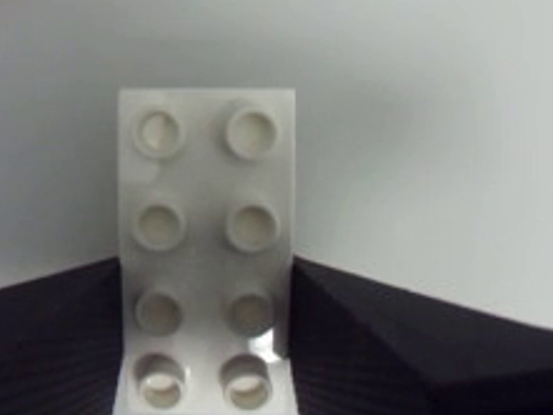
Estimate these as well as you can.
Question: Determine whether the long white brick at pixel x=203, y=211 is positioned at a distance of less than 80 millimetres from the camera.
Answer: No

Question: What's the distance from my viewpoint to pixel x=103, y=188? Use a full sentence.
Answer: Relative to the camera, pixel x=103, y=188 sits at a depth of 128 millimetres.

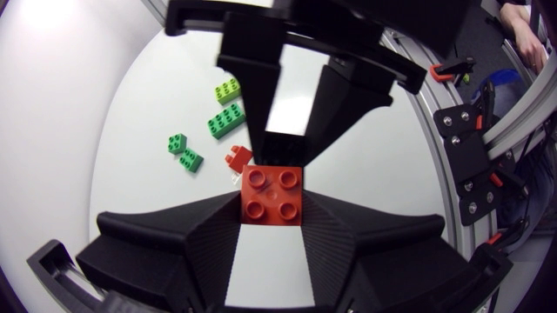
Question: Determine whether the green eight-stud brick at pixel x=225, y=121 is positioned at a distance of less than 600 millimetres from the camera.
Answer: Yes

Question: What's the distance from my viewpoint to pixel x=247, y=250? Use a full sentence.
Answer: Relative to the camera, pixel x=247, y=250 sits at a depth of 248 millimetres.

